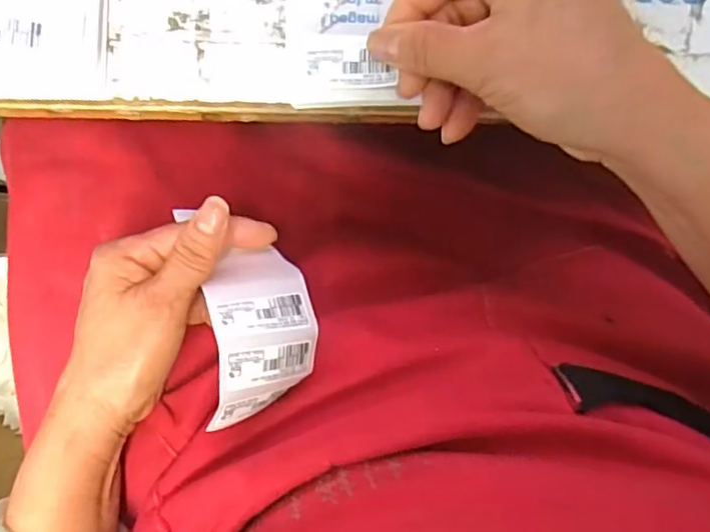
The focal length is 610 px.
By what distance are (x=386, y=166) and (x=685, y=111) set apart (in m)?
0.24

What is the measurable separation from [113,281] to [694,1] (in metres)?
0.34

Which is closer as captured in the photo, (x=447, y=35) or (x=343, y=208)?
(x=447, y=35)

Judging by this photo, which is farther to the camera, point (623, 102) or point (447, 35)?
point (447, 35)

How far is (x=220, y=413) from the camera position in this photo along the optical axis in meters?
0.28

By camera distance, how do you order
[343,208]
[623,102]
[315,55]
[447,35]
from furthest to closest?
1. [343,208]
2. [315,55]
3. [447,35]
4. [623,102]

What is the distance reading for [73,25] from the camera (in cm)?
27.6

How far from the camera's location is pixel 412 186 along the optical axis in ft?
1.43

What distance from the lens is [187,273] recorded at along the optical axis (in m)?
0.29

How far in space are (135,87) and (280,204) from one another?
0.14m

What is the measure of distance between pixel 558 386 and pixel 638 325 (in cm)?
9.2

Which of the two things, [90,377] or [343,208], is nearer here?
[90,377]

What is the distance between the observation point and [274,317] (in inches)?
11.43

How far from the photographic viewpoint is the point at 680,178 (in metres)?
0.23

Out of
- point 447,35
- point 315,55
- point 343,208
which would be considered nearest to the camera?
point 447,35

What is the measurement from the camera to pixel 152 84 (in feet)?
0.98

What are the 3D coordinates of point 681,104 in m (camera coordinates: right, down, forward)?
(0.117, -0.058, 0.227)

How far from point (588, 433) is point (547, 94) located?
13.9cm

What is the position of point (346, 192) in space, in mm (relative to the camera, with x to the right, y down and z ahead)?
(-6, -52, 433)

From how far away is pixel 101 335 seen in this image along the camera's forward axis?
0.28 m

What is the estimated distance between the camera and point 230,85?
0.995 feet

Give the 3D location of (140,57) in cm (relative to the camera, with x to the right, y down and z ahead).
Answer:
(-10.7, -10.5, 29.8)

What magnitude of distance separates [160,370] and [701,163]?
0.781ft
